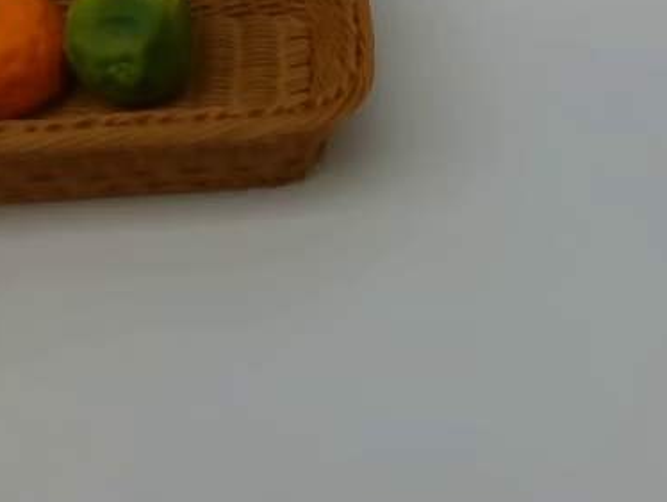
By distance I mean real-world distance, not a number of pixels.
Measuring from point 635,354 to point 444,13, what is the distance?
0.265 meters

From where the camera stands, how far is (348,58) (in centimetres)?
50.7

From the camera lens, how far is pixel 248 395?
45.5cm

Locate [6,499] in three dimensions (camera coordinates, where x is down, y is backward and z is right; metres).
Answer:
(0.099, -0.432, -0.130)

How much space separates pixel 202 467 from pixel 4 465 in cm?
8.2

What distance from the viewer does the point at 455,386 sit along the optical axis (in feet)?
1.469

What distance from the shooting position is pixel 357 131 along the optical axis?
1.858 feet

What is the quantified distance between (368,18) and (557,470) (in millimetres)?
239

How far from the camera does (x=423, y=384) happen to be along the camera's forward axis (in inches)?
17.72

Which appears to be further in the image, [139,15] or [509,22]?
[509,22]

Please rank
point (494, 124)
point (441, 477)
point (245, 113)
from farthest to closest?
point (494, 124) > point (245, 113) > point (441, 477)

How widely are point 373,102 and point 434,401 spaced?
7.82 inches

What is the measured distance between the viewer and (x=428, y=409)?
0.441 metres

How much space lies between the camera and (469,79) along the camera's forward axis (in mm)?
588

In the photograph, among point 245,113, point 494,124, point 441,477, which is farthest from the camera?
point 494,124

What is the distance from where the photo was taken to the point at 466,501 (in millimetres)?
411

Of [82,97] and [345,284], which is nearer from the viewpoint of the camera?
[345,284]

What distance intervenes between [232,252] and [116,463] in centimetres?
12.0

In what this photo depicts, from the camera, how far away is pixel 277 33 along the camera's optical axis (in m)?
0.617

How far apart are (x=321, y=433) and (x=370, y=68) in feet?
0.563

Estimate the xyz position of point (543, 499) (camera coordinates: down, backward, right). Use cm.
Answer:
(9.5, -40.8, 8.0)

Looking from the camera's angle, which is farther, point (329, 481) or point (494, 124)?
point (494, 124)

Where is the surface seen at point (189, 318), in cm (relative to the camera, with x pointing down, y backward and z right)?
(3.1, -48.8, -6.5)
